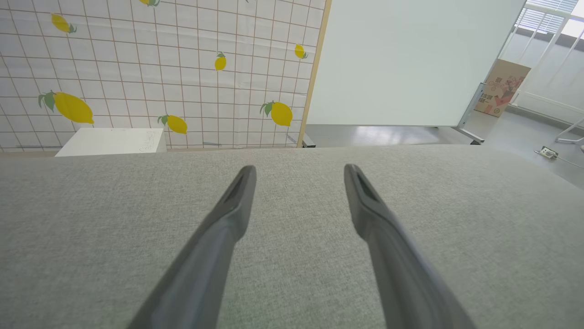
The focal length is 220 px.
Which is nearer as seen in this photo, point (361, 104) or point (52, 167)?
point (52, 167)

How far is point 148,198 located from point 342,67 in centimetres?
92.6

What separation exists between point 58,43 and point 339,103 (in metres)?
0.95

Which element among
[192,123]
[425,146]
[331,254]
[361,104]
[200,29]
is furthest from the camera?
[361,104]

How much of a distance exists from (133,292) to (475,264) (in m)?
0.23

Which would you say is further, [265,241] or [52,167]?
[52,167]

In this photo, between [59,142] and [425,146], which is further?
[59,142]

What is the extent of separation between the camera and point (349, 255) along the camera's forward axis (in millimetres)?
151

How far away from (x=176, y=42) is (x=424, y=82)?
1.13 m

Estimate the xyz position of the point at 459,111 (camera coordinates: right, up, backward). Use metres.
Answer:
(1.041, 0.273, -1.337)

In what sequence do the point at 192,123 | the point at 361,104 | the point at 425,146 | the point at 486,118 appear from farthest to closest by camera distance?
the point at 486,118 > the point at 361,104 > the point at 192,123 > the point at 425,146

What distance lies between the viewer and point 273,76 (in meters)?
0.70

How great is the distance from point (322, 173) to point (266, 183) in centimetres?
6.5

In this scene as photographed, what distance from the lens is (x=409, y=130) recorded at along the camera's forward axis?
4.515 feet

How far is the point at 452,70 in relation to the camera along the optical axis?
1.13m

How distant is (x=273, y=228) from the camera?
162 millimetres

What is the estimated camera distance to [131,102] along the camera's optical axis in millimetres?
615

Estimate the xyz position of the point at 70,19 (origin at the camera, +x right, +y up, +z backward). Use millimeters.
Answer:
(-506, 314, -477)

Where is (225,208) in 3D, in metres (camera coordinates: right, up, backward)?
(-0.023, -0.019, -0.079)

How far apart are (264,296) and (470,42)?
1466 millimetres

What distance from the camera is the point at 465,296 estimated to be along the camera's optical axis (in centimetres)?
13.6

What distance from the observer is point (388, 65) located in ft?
3.27

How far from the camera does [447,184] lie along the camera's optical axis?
260mm
